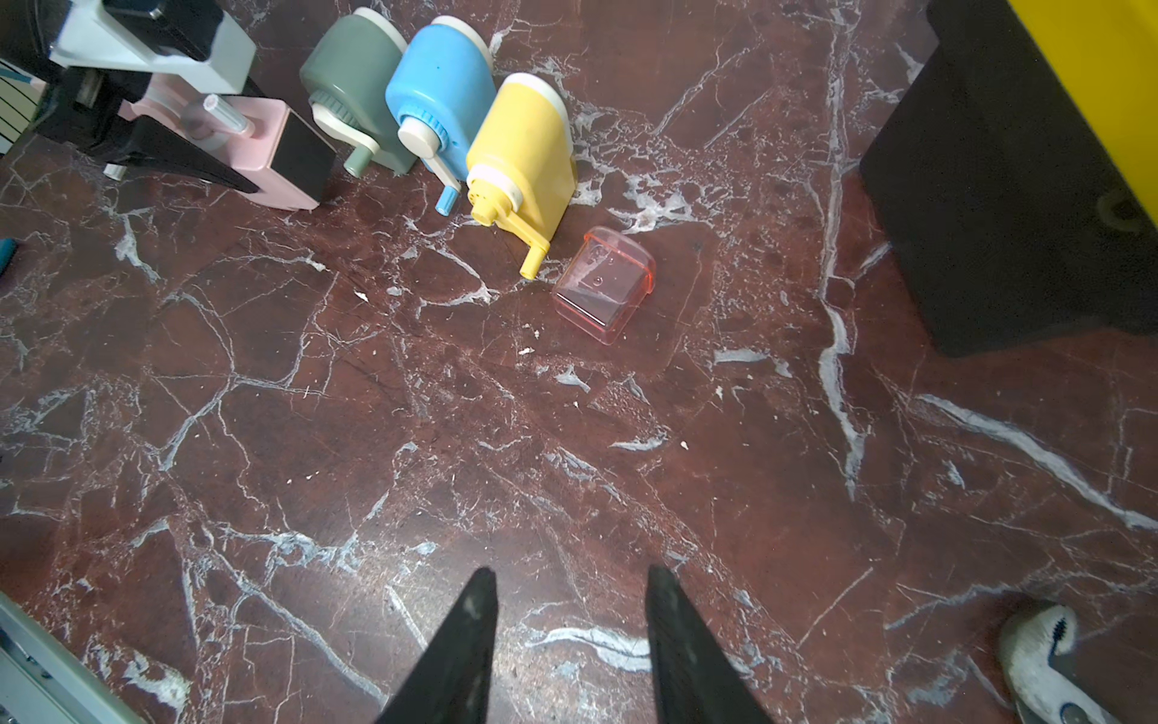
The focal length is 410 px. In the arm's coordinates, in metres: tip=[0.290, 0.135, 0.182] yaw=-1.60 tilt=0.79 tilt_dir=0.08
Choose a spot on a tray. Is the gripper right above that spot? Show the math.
Tray: at (604, 285)
Spot straight below the gripper: (599, 533)
Offset right in the image ≈ 0.007 m
Offset up in the image ≈ 0.144 m
Image right, in the arm's axes = (cos(yaw), sin(yaw)) = (cos(-1.60), sin(-1.60)) = (-0.029, -1.000)
Image up, in the arm's axes = (-sin(yaw), cos(yaw)) = (1.000, -0.029)
Move = offset right · image right + offset up · image up = 0.007 · (-0.029, -1.000) + 0.144 · (1.000, -0.029) = (0.144, -0.011) m
New position = tip + move = (0.290, 0.135) + (0.144, -0.011) = (0.434, 0.124) m
Length of the move = √(0.144² + (-0.011)²) = 0.144 m
Lined up (within 0.02 m)? 0.144 ≥ 0.02, so no
